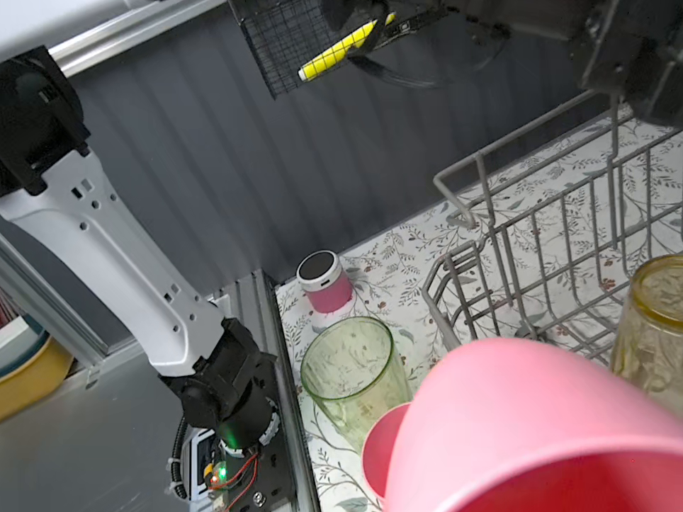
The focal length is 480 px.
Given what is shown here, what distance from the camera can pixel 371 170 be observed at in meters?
0.78

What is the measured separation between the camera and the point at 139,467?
23.34 inches

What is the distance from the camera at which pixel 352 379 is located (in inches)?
17.59

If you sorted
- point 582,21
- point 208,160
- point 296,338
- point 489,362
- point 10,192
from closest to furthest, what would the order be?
1. point 489,362
2. point 582,21
3. point 10,192
4. point 296,338
5. point 208,160

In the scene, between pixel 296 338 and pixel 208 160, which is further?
pixel 208 160

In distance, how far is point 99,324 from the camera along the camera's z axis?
788 mm

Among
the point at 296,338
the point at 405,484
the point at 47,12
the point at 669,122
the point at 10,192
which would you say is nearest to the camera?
the point at 405,484

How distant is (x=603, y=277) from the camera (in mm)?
520

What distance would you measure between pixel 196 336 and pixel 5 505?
427 millimetres

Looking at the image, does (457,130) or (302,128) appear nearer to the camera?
(302,128)

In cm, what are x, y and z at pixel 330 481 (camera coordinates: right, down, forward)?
(-1.0, 21.3, 47.6)

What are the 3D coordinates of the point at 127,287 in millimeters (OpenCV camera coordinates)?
(-171, 25, 400)

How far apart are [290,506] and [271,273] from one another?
1.368 feet

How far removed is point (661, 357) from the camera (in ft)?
0.89

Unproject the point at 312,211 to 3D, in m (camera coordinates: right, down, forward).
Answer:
(-0.045, -0.068, 0.792)

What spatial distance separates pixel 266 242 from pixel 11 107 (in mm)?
480

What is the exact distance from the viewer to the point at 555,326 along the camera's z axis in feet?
1.64

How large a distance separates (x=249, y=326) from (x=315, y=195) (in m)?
0.22

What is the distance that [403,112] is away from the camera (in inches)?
29.54

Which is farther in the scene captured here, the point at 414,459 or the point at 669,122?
the point at 669,122

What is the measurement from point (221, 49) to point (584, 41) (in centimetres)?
56.6

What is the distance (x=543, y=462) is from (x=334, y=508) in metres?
0.44

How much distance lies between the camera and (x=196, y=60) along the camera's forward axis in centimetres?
64.9
